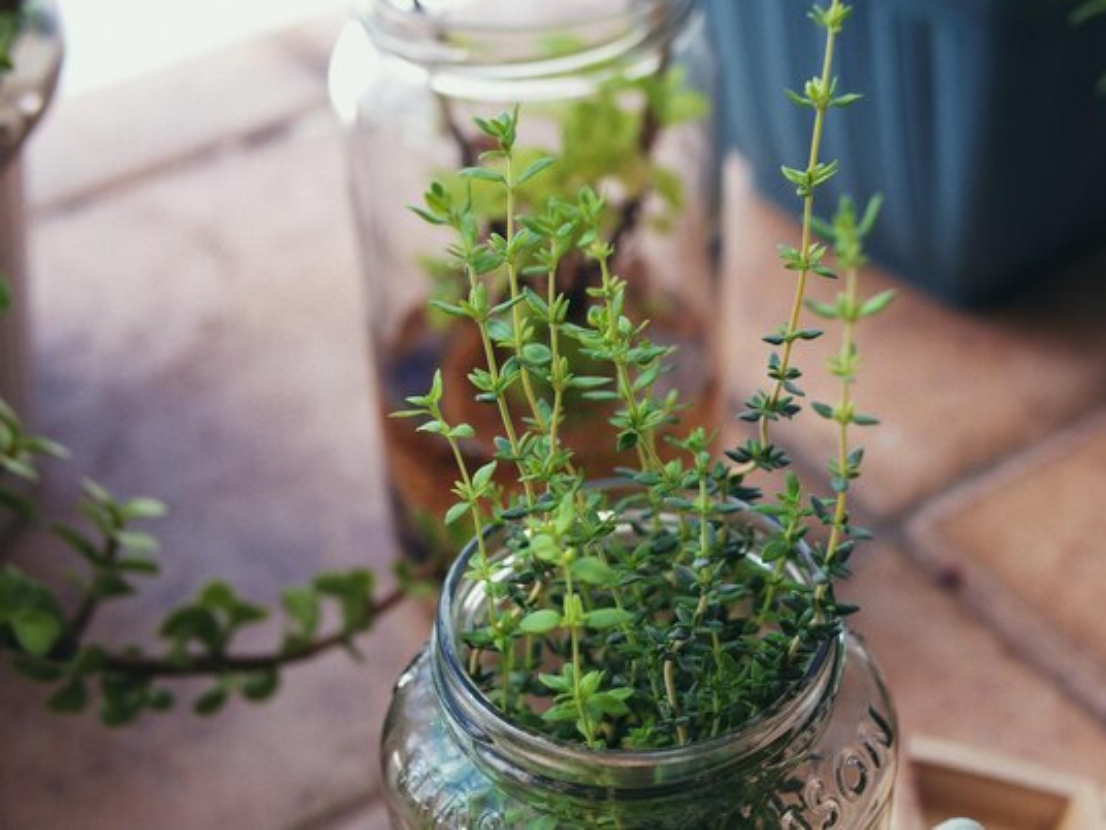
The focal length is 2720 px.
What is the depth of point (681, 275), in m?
0.738
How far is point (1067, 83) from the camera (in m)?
0.738
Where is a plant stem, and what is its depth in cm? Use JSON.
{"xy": [807, 219], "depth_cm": 41.1}
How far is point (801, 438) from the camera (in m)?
0.763
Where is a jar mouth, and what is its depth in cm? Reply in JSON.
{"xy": [613, 762], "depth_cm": 41.9}
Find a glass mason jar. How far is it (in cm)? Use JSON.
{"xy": [578, 108], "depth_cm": 66.9}
